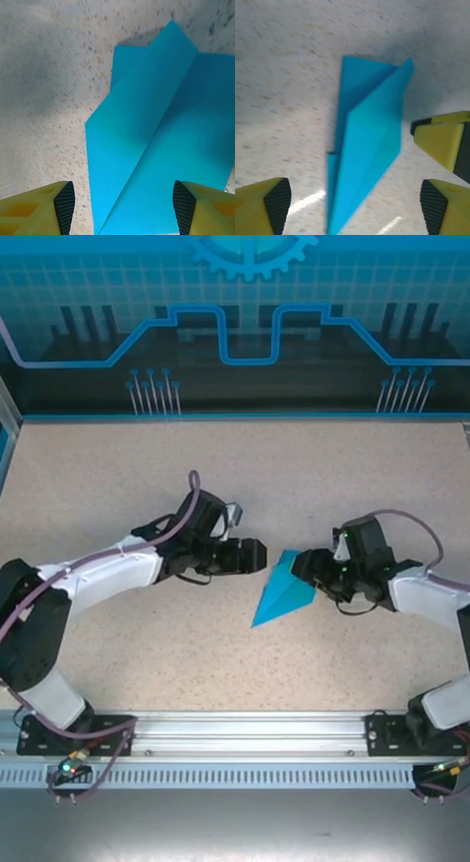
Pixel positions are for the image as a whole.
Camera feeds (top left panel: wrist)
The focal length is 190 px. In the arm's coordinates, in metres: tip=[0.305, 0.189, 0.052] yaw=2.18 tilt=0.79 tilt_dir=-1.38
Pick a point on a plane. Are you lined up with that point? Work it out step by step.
Plane: pixel (169, 132)
Where the gripper would land, going straight down: (169, 164)
Error right in the image: about 0.000 m
Error up in the image: about 0.022 m
Image right, in the arm's axes = (cos(yaw), sin(yaw)) = (cos(2.18), sin(2.18)) = (-0.572, 0.820)
Image up, in the arm's axes = (-sin(yaw), cos(yaw)) = (-0.820, -0.572)
Move = error right * image right + error up * image up = 0.000 * (-0.572, 0.820) + 0.022 * (-0.820, -0.572) = (-0.018, -0.013) m
Goal = tip + move = (0.305, 0.189) + (-0.018, -0.013) = (0.287, 0.176) m
Distance to move = sqrt((-0.018)^2 + (-0.013)^2) = 0.022 m
Lined up (within 0.02 m)? 0.022 >= 0.02, so no
